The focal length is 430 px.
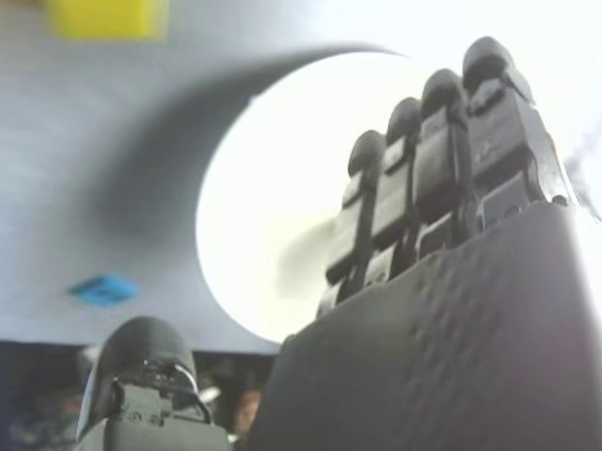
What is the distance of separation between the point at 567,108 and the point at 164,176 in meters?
0.384

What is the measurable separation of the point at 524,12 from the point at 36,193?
0.289 metres

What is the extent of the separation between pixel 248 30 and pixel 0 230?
167mm

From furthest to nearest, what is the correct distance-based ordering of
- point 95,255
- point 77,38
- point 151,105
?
1. point 95,255
2. point 151,105
3. point 77,38

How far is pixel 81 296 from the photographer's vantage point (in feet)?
1.108

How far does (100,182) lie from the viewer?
240 millimetres

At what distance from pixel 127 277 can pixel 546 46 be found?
35.7 centimetres

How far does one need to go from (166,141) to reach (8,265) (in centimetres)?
12.8

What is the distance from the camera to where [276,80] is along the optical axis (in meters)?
0.218

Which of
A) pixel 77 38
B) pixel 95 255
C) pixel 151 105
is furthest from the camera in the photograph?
pixel 95 255

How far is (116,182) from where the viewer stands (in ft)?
0.799

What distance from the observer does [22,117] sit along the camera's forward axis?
18.8 centimetres

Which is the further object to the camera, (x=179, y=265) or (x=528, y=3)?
(x=179, y=265)

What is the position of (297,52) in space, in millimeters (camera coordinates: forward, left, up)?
(206, 1, 83)

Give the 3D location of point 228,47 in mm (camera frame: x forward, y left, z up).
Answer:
(191, 31, 77)

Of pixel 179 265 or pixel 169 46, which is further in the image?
pixel 179 265

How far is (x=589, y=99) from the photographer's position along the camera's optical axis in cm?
39.8

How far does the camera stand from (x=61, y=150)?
21.1 centimetres

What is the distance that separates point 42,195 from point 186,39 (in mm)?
113

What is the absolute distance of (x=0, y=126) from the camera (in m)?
0.188

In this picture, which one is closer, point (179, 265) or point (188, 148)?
point (188, 148)

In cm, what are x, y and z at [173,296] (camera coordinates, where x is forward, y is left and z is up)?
(42.4, 11.7, -6.6)

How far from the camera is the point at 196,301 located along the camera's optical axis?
46.2 cm
